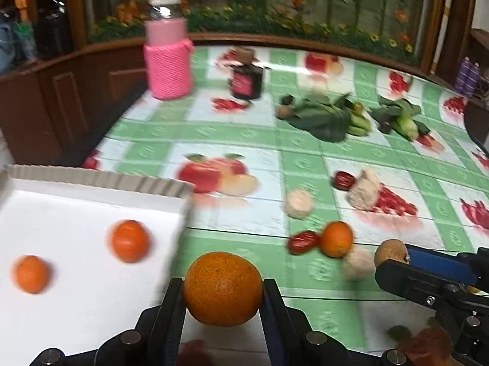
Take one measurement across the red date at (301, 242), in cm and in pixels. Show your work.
Actual size: about 3.0 cm
Opposite edges: (287, 249), (319, 235)
Apparent size = sqrt((319 - 287)^2 + (249 - 235)^2) = 35 px
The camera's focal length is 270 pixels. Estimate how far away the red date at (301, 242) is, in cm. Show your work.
Depth = focal length * actual size / apparent size = 270 * 3.0 / 35 = 23.1 cm
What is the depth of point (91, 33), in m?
1.00
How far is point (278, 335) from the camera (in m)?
0.08
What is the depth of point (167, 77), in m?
0.41
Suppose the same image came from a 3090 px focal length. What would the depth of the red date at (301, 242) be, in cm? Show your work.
Depth = focal length * actual size / apparent size = 3090 * 3.0 / 35 = 264.9 cm
